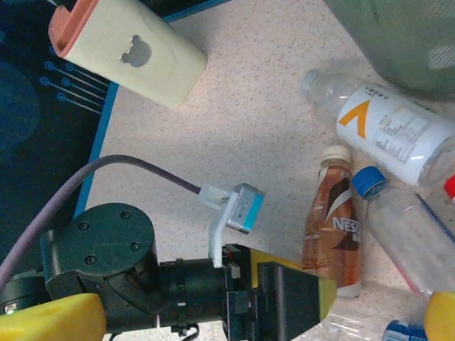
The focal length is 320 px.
[request] Which way should someone move the white cap seen at x=335, y=151 so it appears centred left-to-right in the photo, with the camera unchanged?
[reply] Left.
[request] For the brown bottle seen at x=332, y=242 to end up horizontally centred in the image, which way sideways does it need to move?
[reply] Left.
[request] Moving the brown bottle seen at x=332, y=242 toward the white cap seen at x=335, y=151: up or down, as seen in the picture?
[reply] Up.
